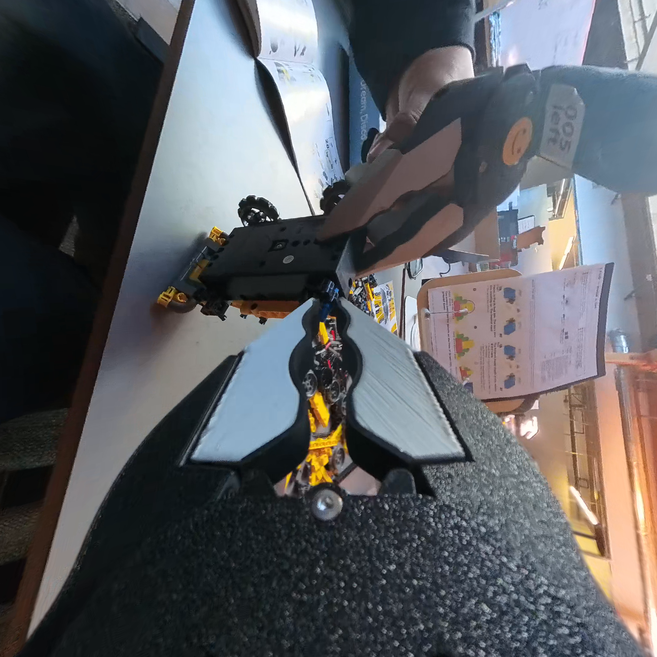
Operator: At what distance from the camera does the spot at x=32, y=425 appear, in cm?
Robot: 61.3 cm.
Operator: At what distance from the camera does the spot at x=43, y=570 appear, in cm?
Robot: 15.8 cm.
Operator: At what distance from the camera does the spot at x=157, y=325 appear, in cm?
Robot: 21.2 cm.
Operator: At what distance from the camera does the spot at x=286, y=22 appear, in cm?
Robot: 31.2 cm.
